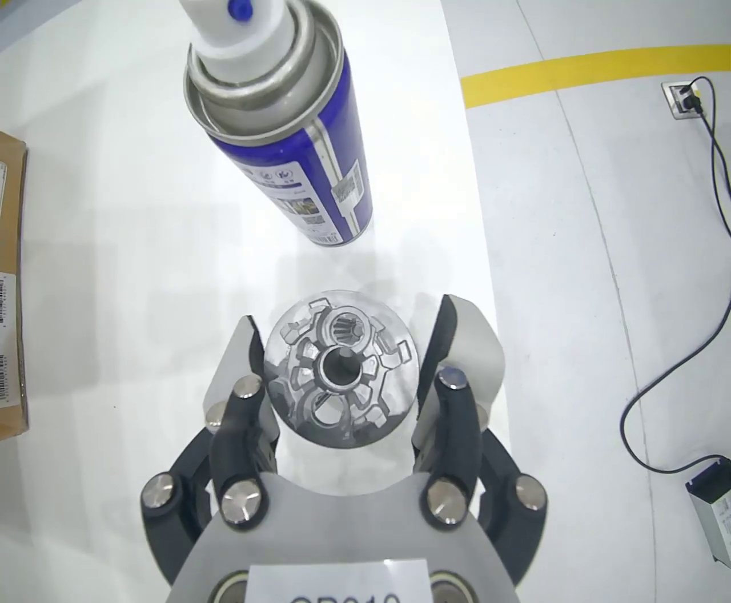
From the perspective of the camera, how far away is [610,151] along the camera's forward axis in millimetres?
651

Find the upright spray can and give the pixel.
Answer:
(285,131)

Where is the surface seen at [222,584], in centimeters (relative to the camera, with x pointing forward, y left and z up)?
(5.3, 2.5, -5.4)

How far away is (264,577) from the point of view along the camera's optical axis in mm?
51

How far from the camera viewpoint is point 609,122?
0.66 metres

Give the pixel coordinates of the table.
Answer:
[143,239]

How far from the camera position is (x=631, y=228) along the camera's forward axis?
632 millimetres

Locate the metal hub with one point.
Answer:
(340,373)

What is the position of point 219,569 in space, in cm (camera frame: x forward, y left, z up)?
(5.3, 2.6, -5.1)

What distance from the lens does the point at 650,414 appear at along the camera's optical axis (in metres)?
0.59

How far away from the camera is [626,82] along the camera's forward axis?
0.66 m

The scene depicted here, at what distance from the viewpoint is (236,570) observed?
0.176ft

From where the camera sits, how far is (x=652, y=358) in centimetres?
60.7
